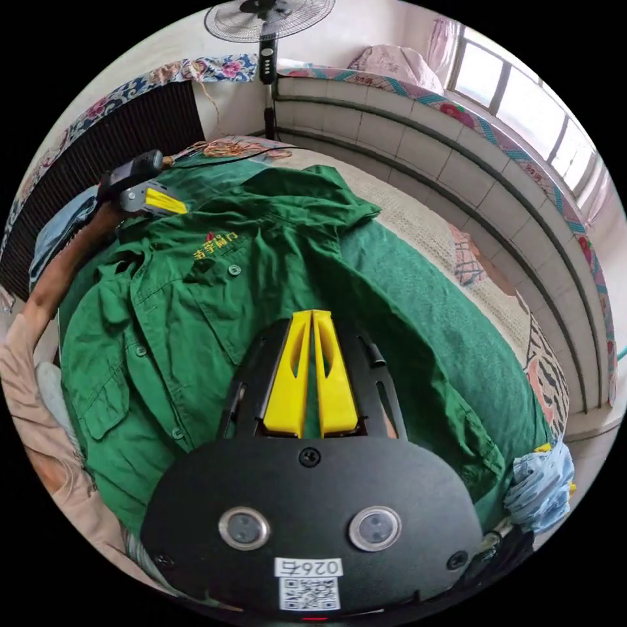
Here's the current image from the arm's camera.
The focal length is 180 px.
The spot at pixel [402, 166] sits 79 cm from the camera.
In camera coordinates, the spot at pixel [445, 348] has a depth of 26 cm.
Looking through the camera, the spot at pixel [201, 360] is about 23 cm away.
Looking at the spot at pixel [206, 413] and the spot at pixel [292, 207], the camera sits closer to the spot at pixel [206, 413].
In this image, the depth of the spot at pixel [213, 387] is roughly 22 cm.
